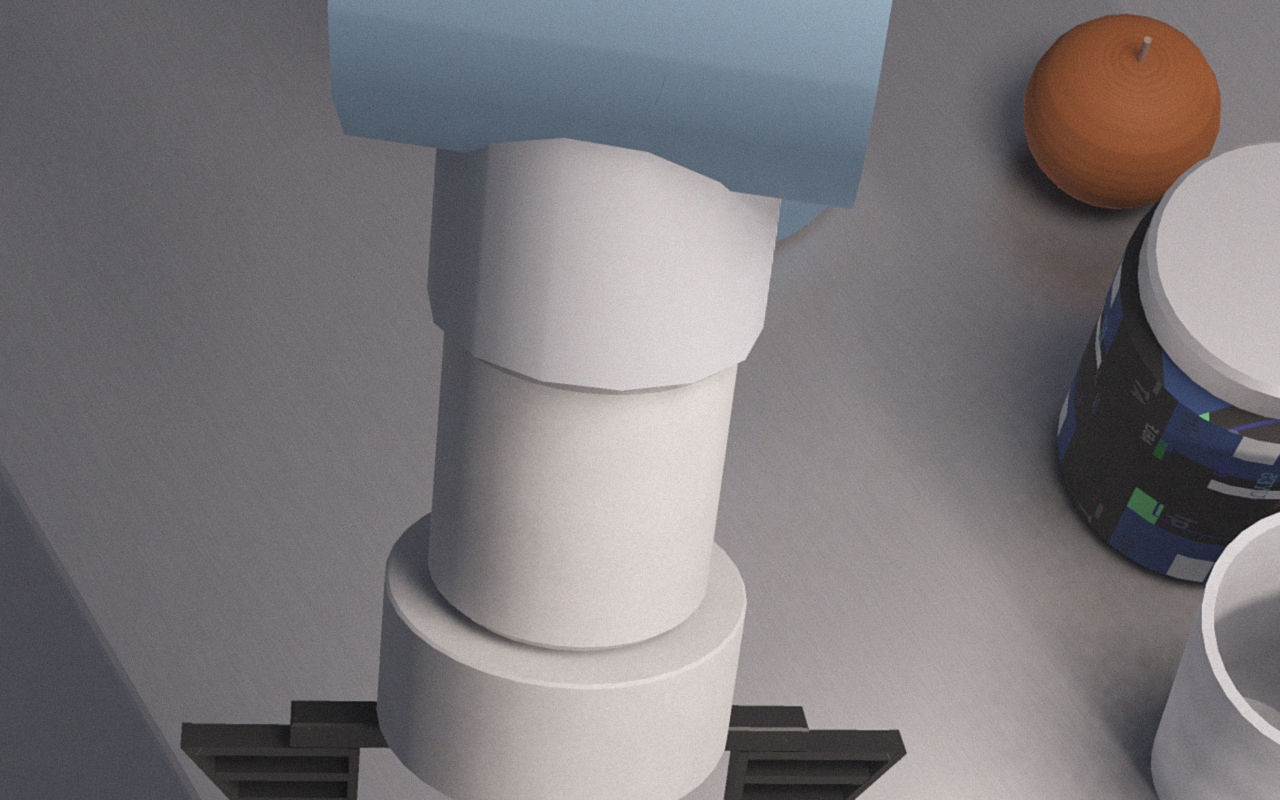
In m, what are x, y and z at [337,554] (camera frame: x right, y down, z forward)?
(-0.089, 0.046, 0.715)

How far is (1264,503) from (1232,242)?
0.076m

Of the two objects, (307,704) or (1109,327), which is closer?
(307,704)

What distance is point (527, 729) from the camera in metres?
0.444

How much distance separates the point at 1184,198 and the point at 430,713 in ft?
0.938

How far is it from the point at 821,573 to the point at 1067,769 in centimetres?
9.1

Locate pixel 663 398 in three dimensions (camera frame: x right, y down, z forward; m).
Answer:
(0.004, 0.000, 0.423)

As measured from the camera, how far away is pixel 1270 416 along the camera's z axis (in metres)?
0.627

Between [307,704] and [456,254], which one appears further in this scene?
[307,704]

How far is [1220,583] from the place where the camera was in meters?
0.607

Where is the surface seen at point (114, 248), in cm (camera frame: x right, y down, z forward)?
(-16.5, -4.7, 76.1)

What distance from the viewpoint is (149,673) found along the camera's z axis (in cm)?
69.6

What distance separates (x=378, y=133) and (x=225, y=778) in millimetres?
145

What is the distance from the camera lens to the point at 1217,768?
62.8cm

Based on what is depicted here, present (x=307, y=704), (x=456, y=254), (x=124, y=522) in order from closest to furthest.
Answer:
1. (x=456, y=254)
2. (x=307, y=704)
3. (x=124, y=522)

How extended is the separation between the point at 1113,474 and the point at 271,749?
301 mm

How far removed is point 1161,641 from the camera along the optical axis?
711mm

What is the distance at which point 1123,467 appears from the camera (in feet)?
2.240

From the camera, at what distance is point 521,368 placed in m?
0.416

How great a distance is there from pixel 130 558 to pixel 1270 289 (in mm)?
333

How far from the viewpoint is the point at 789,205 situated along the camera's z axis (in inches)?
29.44

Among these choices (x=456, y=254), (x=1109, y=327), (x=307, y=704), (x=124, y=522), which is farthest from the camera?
(x=124, y=522)
